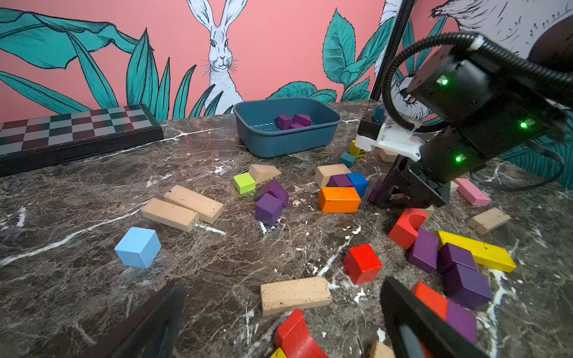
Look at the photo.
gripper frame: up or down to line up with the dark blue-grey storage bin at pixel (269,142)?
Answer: down
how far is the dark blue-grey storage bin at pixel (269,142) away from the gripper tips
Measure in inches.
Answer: 12.9
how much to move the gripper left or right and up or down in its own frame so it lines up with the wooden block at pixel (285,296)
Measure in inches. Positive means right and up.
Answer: (0.2, -4.5)
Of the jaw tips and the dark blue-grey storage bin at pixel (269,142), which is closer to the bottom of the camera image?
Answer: the jaw tips
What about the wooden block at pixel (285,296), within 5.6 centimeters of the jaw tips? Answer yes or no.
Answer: no
